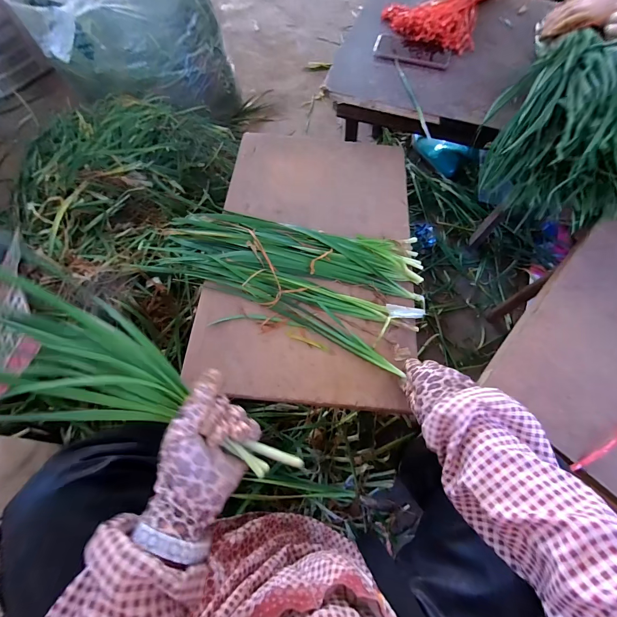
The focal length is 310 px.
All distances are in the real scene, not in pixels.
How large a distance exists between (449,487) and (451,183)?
3.247ft

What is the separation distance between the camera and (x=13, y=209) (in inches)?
33.24

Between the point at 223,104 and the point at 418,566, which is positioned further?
the point at 223,104

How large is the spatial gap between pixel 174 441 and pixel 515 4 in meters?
1.228

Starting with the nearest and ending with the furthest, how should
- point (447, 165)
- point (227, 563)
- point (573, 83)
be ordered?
point (227, 563) → point (573, 83) → point (447, 165)

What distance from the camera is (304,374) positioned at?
45.6 centimetres

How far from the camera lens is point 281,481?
2.097 feet

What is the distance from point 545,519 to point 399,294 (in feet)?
1.076

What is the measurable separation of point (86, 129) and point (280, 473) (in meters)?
0.936

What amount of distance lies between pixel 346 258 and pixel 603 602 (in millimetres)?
430

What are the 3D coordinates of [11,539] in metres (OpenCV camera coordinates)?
(-0.278, 0.216, 0.290)

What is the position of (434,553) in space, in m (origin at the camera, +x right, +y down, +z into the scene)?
(0.144, 0.280, 0.355)

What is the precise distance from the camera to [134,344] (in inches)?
12.27

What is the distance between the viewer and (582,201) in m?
0.540

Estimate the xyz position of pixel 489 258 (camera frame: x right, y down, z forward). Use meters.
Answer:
(0.564, -0.156, 0.967)

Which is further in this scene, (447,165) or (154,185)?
(447,165)

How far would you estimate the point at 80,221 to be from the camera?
0.692 metres

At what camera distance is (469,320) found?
2.922 ft

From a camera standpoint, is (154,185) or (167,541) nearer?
(167,541)

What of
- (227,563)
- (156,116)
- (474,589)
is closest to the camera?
(474,589)

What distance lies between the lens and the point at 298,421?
72.1cm

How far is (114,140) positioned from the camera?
784 millimetres

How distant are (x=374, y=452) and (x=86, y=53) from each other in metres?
1.227
